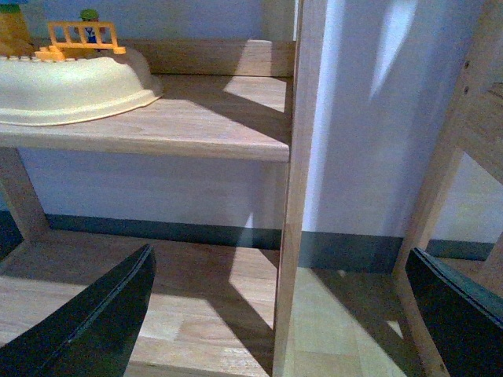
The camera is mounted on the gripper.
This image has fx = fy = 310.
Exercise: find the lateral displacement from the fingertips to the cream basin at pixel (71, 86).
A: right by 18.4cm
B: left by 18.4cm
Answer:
B
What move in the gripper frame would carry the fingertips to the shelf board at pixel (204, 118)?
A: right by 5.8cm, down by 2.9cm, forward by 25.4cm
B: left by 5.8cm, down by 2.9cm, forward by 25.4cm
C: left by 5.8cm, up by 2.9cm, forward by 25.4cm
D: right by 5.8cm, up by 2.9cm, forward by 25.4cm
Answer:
B
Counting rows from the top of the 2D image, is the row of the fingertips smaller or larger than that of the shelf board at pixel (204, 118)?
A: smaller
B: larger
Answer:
B
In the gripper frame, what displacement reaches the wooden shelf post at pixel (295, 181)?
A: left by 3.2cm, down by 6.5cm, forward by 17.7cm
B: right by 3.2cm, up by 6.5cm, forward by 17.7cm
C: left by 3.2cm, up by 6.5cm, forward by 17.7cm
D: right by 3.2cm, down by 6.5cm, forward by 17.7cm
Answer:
D
